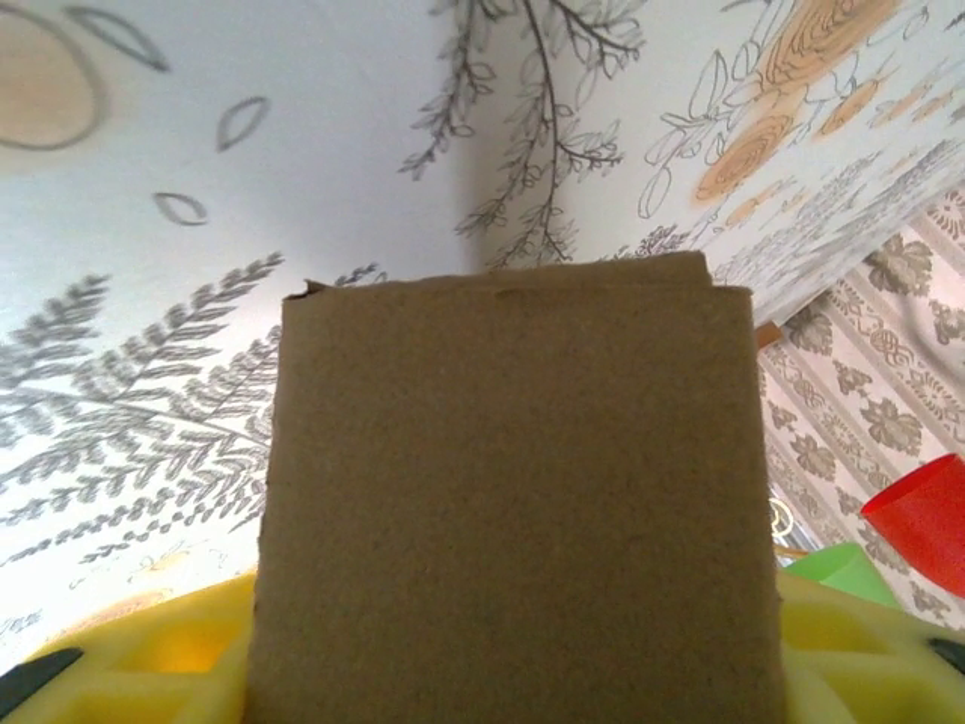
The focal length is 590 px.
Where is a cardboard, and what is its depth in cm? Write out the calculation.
Location: (514, 528)
Edge pixels: (269, 489), (766, 489)
Apparent size = 766 - 269 = 497 px
True size ≈ 4.9 cm
Depth = focal length * true size / apparent size = 590 * 4.9 / 497 = 5.8 cm
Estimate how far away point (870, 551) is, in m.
0.754
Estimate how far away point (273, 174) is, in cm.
6.6
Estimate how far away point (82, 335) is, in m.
0.071
